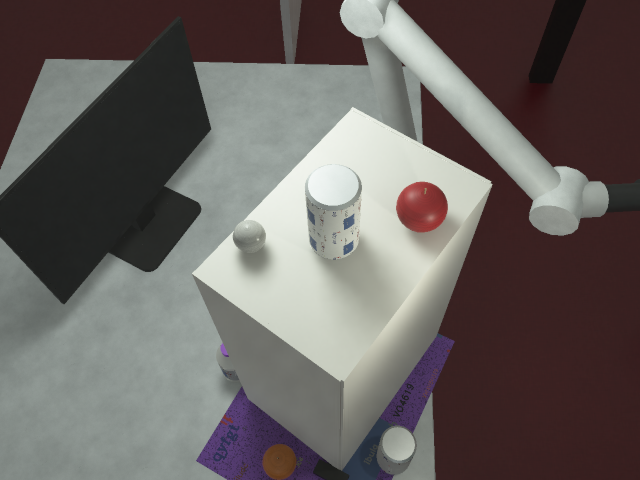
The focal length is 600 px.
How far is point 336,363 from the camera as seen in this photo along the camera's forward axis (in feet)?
2.327

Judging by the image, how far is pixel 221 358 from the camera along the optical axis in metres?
1.197

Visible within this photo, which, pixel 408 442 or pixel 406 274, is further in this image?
pixel 408 442

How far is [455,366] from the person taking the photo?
2.215 m

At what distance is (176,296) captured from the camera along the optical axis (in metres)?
1.383

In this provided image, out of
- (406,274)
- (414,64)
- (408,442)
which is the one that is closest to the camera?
(406,274)

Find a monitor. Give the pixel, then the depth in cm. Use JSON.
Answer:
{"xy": [112, 174], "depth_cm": 125.5}

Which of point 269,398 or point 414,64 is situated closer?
point 414,64

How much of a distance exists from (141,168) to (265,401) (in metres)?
0.583

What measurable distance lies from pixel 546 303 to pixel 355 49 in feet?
5.225

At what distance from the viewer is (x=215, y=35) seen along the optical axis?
316.8 cm

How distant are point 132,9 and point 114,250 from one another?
231.7 centimetres

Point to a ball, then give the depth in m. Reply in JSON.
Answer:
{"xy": [249, 236], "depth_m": 0.756}

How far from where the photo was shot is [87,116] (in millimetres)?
1119

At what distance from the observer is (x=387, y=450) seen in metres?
1.079

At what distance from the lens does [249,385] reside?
112.2cm

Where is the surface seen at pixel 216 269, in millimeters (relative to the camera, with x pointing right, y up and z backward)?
(-134, -38, -778)

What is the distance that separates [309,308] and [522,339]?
67.89 inches

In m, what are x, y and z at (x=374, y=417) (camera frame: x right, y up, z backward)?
(0.104, -0.340, -1.156)
